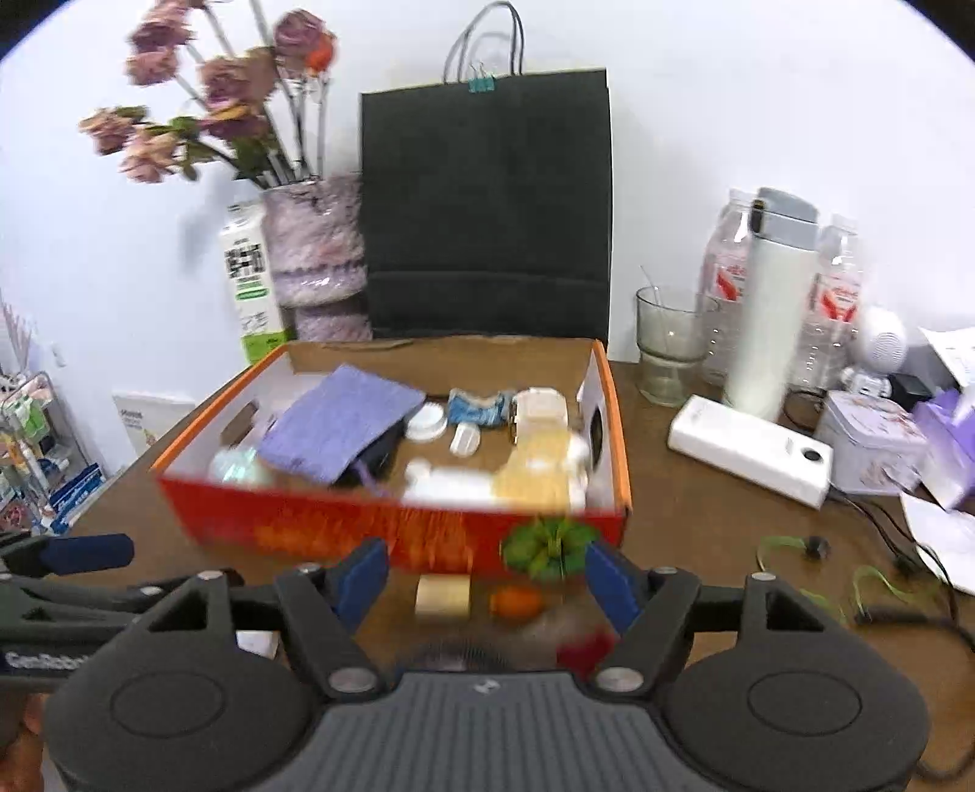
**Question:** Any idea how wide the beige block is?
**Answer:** A grasp on the beige block requires a jaw opening of about 3.2 cm.

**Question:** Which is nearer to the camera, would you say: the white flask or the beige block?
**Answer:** Comparing the white flask with the beige block, the nearer to the camera is the beige block.

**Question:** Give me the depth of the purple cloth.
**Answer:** From the viewpoint of this photo, the purple cloth is 35.5 cm away.

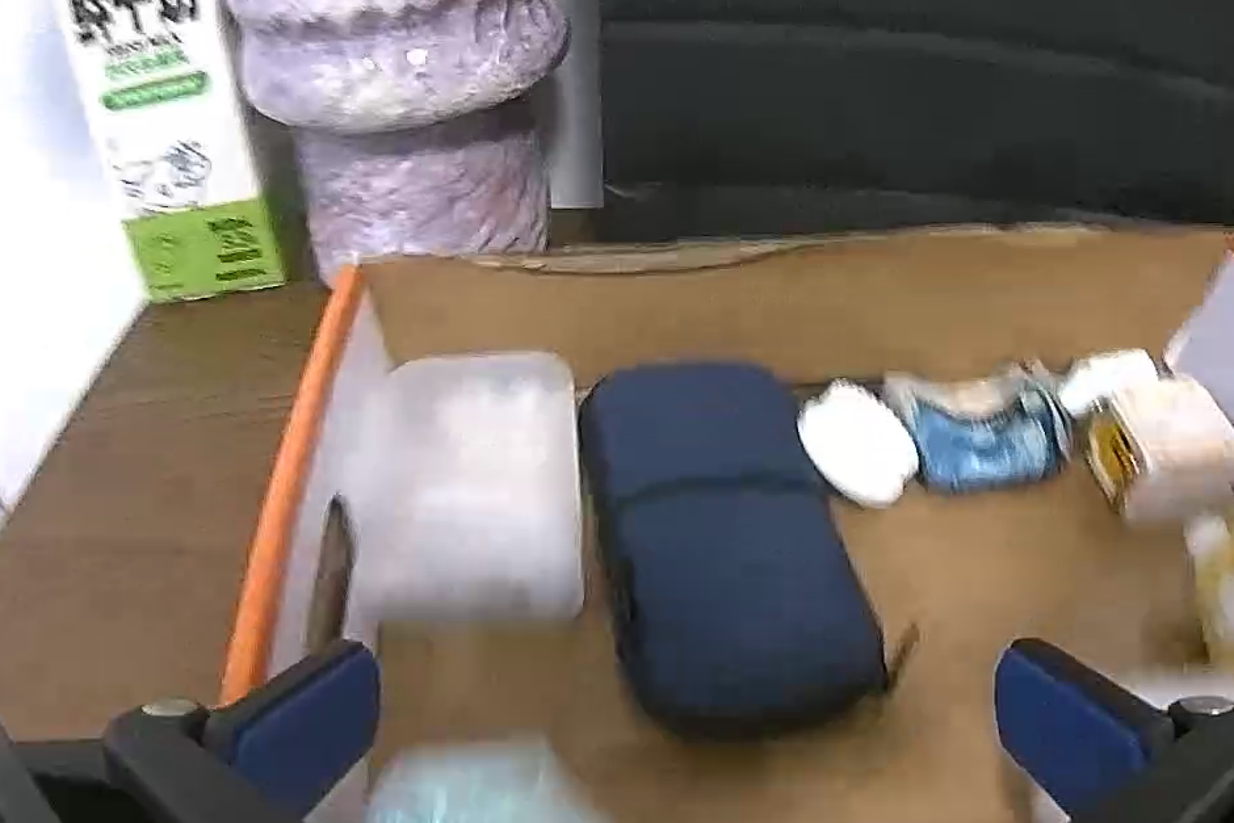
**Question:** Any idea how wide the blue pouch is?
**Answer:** A grasp on the blue pouch requires a jaw opening of about 6.8 cm.

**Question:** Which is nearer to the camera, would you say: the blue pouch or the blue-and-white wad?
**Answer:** Comparing the blue pouch with the blue-and-white wad, the nearer to the camera is the blue pouch.

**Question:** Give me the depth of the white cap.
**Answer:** From the viewpoint of this photo, the white cap is 31.1 cm away.

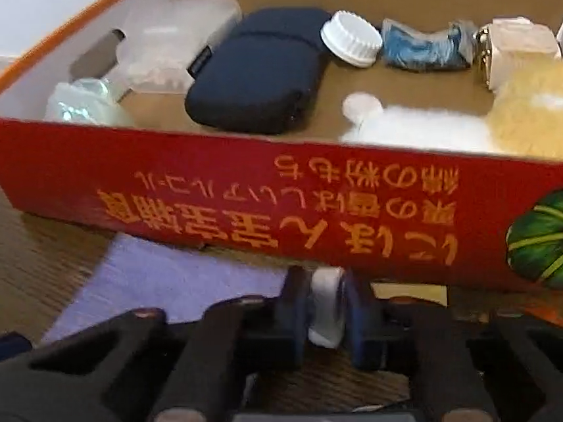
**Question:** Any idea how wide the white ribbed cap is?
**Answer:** A grasp on the white ribbed cap requires a jaw opening of about 4.1 cm.

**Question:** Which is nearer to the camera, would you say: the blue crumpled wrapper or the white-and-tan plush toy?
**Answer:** Comparing the blue crumpled wrapper with the white-and-tan plush toy, the nearer to the camera is the white-and-tan plush toy.

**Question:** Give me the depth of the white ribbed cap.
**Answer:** From the viewpoint of this photo, the white ribbed cap is 30.7 cm away.

